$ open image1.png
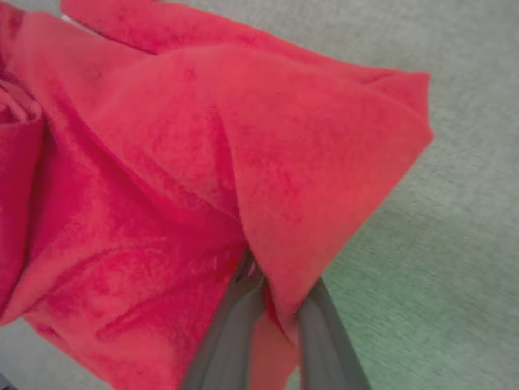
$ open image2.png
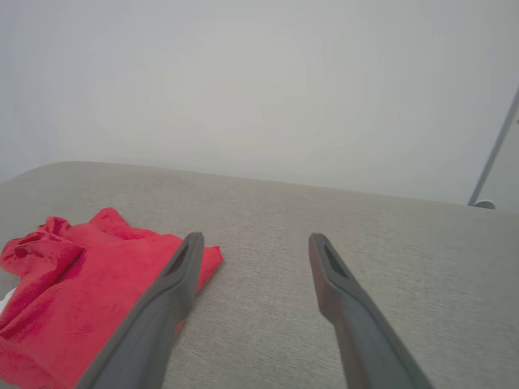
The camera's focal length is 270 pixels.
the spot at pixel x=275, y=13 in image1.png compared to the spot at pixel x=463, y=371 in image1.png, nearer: The spot at pixel x=463, y=371 in image1.png.
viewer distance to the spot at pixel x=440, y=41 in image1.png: 4 in.
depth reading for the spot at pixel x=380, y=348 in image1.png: 4 in.
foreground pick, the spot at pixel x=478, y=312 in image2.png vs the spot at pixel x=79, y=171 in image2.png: The spot at pixel x=478, y=312 in image2.png.
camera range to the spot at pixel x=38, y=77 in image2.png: 29 in.
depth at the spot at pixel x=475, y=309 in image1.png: 4 in.
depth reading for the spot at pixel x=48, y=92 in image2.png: 29 in.
